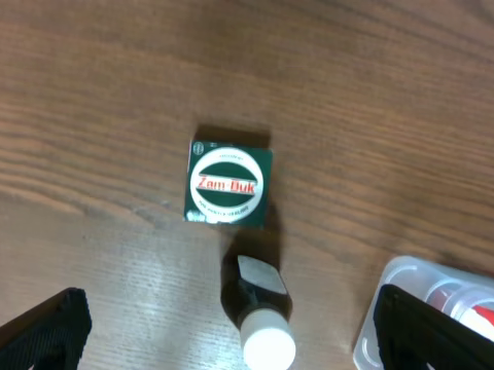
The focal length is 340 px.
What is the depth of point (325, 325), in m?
0.300
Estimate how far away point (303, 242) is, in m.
0.290
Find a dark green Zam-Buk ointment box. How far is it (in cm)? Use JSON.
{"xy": [228, 173], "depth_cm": 25.5}
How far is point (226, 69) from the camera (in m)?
0.272
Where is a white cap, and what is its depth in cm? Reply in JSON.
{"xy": [266, 334], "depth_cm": 18.1}
